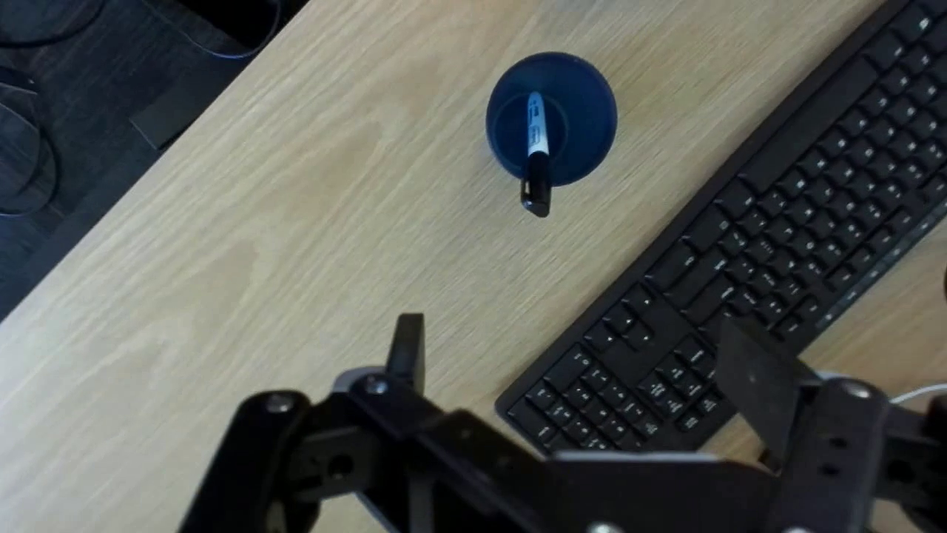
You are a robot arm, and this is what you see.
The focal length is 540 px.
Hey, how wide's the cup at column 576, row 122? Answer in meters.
0.075 meters.
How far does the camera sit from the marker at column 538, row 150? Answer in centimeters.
30.4 centimeters.
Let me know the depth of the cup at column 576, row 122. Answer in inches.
12.3 inches.
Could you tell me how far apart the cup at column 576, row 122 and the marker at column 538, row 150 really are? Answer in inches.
1.2 inches.
